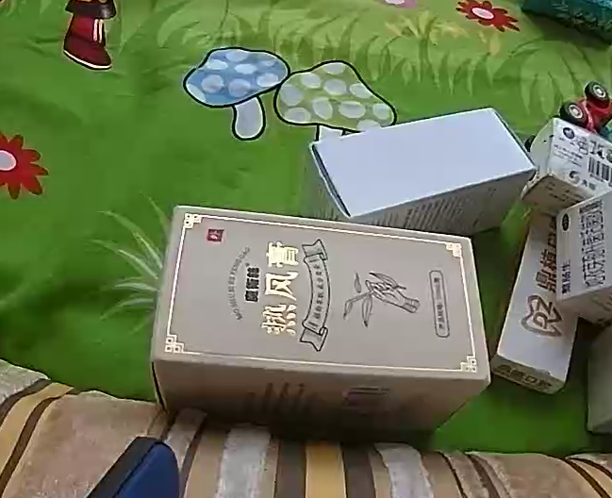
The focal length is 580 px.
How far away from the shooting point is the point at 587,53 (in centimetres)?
33.0

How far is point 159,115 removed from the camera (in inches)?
9.99

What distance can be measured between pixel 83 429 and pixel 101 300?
2.66 inches

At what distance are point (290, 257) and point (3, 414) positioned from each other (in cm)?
9.6

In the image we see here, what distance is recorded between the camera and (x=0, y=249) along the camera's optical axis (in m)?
0.200

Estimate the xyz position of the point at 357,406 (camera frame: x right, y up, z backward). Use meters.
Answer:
(0.015, -0.046, -0.168)

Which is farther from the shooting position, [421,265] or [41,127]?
[41,127]

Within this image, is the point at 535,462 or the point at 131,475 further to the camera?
the point at 535,462

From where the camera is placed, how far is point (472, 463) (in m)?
0.165

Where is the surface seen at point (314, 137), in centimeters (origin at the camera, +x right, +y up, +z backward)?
(0.3, 5.1, -26.3)

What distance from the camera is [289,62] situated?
0.941ft

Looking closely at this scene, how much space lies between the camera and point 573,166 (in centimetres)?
21.7

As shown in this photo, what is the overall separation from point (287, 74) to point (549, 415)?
198mm

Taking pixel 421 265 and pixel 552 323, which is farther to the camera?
pixel 552 323

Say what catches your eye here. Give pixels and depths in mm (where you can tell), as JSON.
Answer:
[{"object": "teal box", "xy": [575, 3], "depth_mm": 321}, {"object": "small red toy car", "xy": [589, 114]}, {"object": "green cartoon sheet", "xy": [333, 20], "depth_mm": 315}, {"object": "white box", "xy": [422, 182], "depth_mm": 204}]

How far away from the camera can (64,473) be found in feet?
0.427

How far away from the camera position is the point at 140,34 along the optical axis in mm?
288

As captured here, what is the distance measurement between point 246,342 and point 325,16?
22.8 cm
